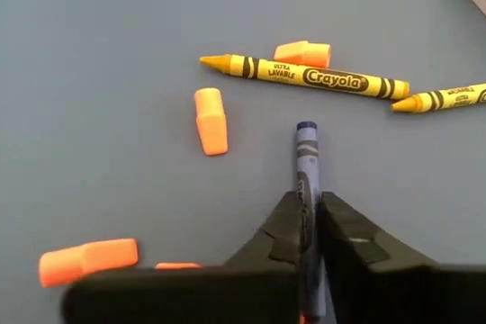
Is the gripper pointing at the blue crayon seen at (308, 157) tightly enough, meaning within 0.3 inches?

nope

